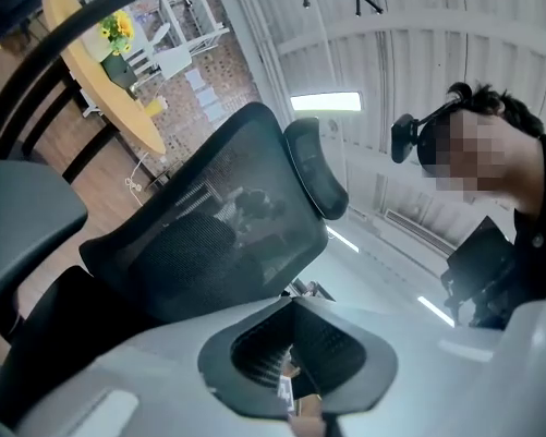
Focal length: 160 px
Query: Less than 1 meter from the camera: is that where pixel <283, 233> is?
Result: Yep.
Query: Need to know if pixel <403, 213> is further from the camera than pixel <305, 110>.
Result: Yep.
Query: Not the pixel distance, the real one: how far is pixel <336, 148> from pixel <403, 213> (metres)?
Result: 1.53
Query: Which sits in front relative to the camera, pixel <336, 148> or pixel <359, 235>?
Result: pixel <336, 148>
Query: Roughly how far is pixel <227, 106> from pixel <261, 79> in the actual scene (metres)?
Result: 0.72
